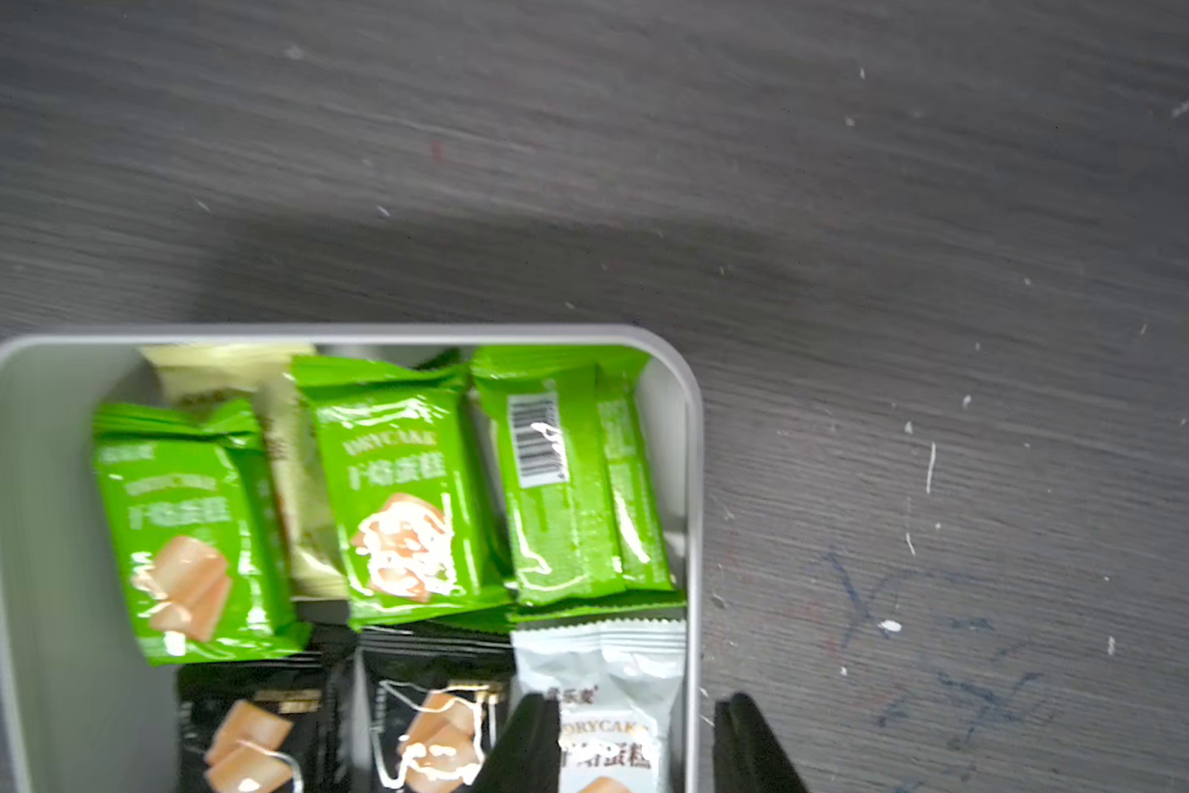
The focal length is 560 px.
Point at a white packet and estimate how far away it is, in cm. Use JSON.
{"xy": [612, 668], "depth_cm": 16.9}
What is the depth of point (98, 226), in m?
0.19
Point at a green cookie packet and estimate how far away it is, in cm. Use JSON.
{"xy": [181, 471], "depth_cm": 15.9}
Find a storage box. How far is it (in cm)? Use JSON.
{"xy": [87, 706], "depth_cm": 15.6}
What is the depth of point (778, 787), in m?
0.08
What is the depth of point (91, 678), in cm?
15.7
